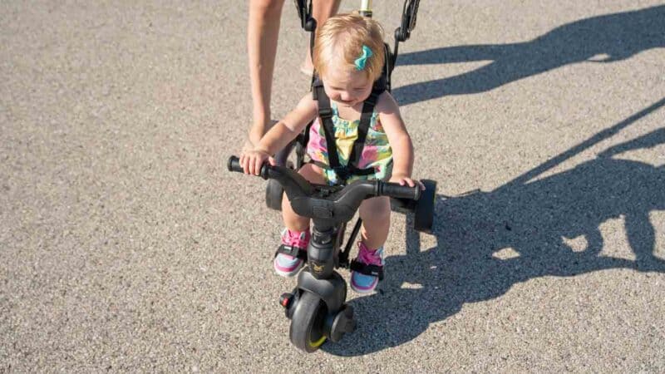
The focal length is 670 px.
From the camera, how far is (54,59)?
461 cm

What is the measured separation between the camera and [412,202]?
3.15 m

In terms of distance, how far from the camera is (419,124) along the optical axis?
13.3ft

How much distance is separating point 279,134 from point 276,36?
3.12ft

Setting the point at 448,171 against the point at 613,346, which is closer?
the point at 613,346

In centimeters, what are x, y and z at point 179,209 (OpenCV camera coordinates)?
(-78, 12, 342)

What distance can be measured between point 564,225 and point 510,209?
0.89 feet

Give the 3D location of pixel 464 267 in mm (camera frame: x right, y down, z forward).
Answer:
(620, 377, 3143)

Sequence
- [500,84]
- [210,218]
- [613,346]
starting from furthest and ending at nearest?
[500,84] → [210,218] → [613,346]

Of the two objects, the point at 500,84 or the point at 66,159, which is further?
the point at 500,84

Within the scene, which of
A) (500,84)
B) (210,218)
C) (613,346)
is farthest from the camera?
(500,84)

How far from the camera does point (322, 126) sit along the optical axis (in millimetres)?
2795

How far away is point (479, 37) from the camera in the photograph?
4930 millimetres

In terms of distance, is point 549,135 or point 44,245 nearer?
point 44,245

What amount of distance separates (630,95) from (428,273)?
2182 millimetres

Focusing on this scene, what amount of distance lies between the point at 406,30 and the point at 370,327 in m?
1.30

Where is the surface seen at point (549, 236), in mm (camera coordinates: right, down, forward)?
(1073, 244, 3297)

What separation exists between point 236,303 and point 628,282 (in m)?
1.79

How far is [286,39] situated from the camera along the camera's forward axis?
15.9 ft

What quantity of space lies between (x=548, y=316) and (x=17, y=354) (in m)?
2.23

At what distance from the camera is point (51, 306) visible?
2916mm

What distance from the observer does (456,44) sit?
4848mm

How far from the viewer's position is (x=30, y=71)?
4488 millimetres
